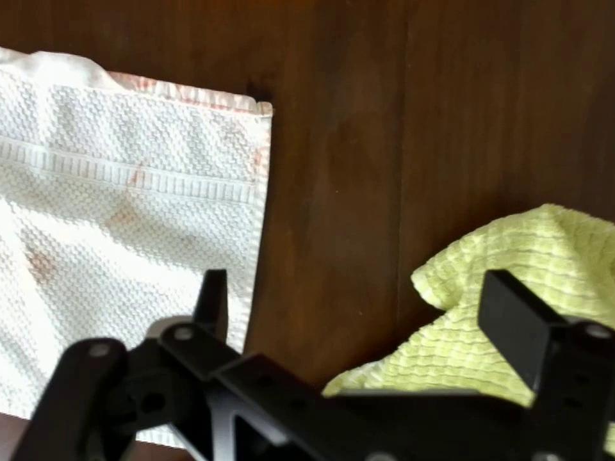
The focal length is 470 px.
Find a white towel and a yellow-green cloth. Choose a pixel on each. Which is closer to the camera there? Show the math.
White towel: pixel (65, 211), depth ≈ 33.6 cm
Yellow-green cloth: pixel (459, 349), depth ≈ 28.2 cm
Comparison: 28.2 < 33.6
Answer: yellow-green cloth
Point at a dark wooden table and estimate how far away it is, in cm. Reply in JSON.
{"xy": [328, 166], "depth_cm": 32.6}
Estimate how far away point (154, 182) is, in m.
0.332
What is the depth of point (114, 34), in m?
0.316
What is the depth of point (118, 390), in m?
0.104
